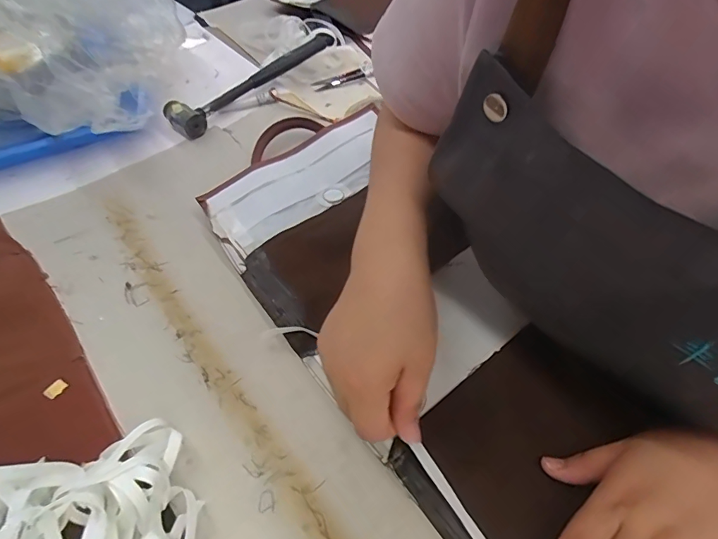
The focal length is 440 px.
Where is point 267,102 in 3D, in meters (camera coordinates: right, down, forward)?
(-0.117, -0.214, 0.570)

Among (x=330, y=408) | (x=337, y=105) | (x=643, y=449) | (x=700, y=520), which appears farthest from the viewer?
(x=337, y=105)

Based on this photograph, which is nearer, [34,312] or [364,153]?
[34,312]

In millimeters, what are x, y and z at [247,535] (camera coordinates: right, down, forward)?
(-74, 175, 292)

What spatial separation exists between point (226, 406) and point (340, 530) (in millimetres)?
123

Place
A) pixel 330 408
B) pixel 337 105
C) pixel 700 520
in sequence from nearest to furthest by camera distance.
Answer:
pixel 700 520
pixel 330 408
pixel 337 105

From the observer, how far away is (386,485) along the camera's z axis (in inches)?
12.06

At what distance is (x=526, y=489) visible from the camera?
0.318 meters

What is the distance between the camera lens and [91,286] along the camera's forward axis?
41.8 centimetres

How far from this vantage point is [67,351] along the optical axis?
369 mm

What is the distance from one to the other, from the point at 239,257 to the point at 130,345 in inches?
4.73

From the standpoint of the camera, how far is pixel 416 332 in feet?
0.872

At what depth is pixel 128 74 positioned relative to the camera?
52.3cm

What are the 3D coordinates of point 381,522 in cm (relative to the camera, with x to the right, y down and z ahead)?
(1.5, 16.8, 29.4)

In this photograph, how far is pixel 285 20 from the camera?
0.647 meters

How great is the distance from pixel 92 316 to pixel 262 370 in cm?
16.5

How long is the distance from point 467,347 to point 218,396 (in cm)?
20.5

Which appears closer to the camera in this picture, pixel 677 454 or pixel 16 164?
pixel 677 454

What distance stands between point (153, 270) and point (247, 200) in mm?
114

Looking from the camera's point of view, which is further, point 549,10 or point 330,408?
point 330,408

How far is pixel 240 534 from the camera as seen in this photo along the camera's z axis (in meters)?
0.292

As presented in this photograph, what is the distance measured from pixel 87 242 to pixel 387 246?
334mm

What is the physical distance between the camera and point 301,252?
0.419 meters
